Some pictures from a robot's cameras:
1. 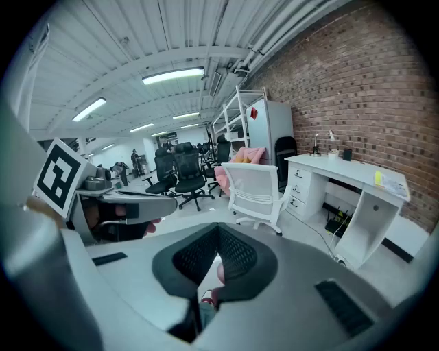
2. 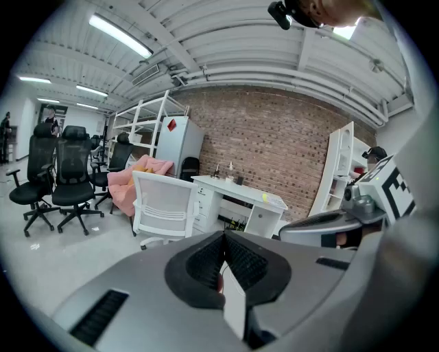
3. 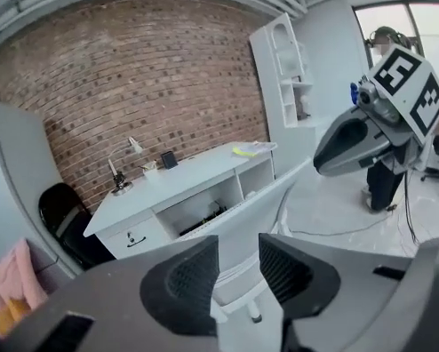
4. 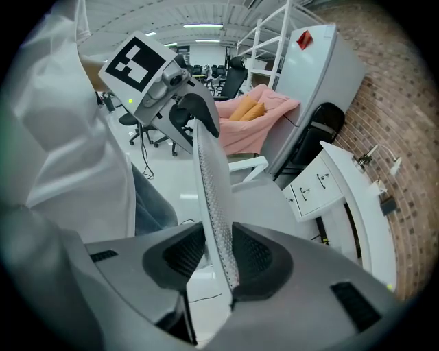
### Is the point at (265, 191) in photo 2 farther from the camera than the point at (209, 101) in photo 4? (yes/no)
yes

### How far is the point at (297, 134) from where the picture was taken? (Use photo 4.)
0.76 meters

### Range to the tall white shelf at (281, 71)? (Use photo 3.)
1.06 meters

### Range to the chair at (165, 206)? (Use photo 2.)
0.71 meters

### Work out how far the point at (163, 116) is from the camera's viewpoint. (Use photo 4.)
0.14 meters

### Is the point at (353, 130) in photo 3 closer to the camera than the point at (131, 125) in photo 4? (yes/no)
yes

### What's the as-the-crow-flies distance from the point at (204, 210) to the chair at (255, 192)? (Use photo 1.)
1.11 meters

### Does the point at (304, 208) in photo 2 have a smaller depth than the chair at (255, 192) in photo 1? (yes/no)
no

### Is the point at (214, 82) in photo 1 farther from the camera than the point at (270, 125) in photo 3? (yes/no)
yes

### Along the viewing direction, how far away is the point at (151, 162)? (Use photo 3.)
0.99 meters

